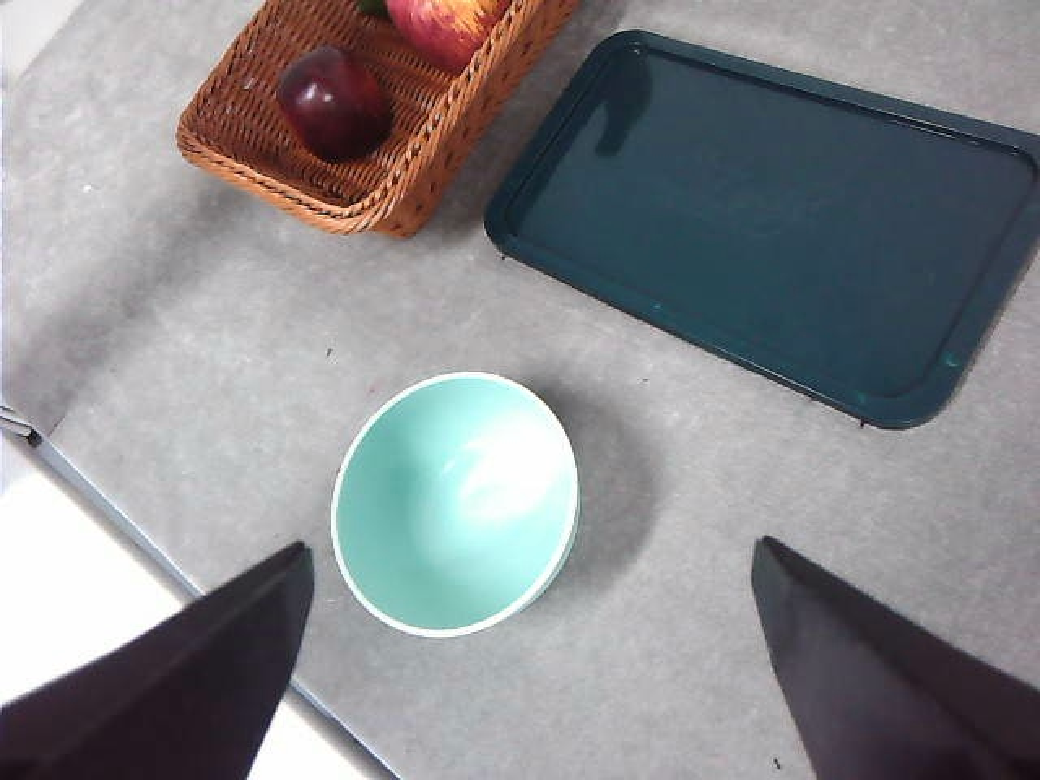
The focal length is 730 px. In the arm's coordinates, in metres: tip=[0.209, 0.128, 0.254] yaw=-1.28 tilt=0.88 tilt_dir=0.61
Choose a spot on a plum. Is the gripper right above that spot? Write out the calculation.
Plum: at (333, 98)
Where the gripper would land: (717, 674)
Error right in the picture ≈ -0.185 m
Error up in the picture ≈ 0.326 m
Picture right, in the arm's axes = (cos(yaw), sin(yaw)) = (cos(-1.28), sin(-1.28)) = (0.287, -0.958)
Picture up, in the arm's axes = (-sin(yaw), cos(yaw)) = (0.958, 0.287)
Move = error right × picture right + error up × picture up = -0.185 × (0.287, -0.958) + 0.326 × (0.958, 0.287) = (0.259, 0.271) m
Target = tip + move = (0.209, 0.128) + (0.259, 0.271) = (0.468, 0.399) m
Distance to move = √(0.259² + 0.271²) = 0.375 m
Lined up (within 0.02 m)? 0.375 ≥ 0.02, so no
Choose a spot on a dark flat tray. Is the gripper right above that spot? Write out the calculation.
Dark flat tray: at (764, 220)
Where the gripper would land: (717, 674)
Error right in the picture ≈ 0.049 m
Error up in the picture ≈ 0.221 m
Picture right, in the arm's axes = (cos(yaw), sin(yaw)) = (cos(-1.28), sin(-1.28)) = (0.287, -0.958)
Picture up, in the arm's axes = (-sin(yaw), cos(yaw)) = (0.958, 0.287)
Move = error right × picture right + error up × picture up = 0.049 × (0.287, -0.958) + 0.221 × (0.958, 0.287) = (0.226, 0.016) m
Target = tip + move = (0.209, 0.128) + (0.226, 0.016) = (0.435, 0.144) m
Distance to move = √(0.226² + 0.016²) = 0.227 m
Lined up (within 0.02 m)? 0.227 ≥ 0.02, so no
